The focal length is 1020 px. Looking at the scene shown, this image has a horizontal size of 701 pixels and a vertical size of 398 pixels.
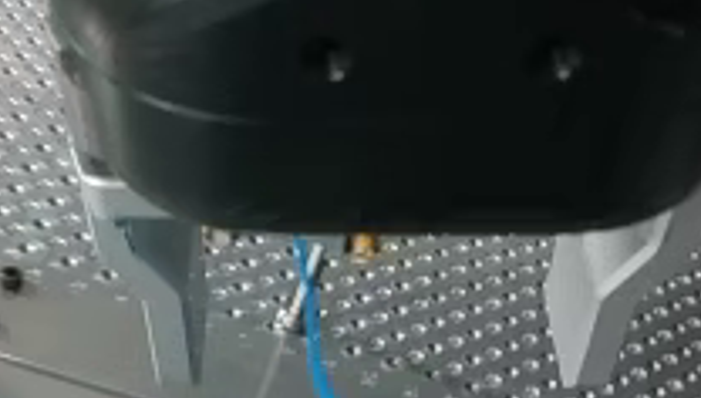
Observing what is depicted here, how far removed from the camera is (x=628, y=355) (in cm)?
54.3

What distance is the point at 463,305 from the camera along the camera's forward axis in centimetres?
53.6

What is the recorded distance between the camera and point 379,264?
0.541 m

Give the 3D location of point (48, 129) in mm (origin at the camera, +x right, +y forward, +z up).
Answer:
(-161, 547, 37)

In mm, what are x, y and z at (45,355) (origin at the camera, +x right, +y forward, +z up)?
(-127, 417, -65)

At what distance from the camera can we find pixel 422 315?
0.518m

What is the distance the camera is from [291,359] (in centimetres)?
46.2

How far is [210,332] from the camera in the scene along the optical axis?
45.9 centimetres

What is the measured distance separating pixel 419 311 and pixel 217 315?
0.356ft

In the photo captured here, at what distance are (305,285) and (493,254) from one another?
13.3cm

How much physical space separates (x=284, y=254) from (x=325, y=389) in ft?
0.315

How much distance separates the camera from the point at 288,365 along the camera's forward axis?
1.501 ft

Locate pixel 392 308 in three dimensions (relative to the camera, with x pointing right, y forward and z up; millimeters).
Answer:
(21, 515, -55)

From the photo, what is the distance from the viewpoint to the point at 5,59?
0.589 meters

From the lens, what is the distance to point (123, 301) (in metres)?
0.458

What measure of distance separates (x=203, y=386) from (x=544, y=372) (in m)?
0.178
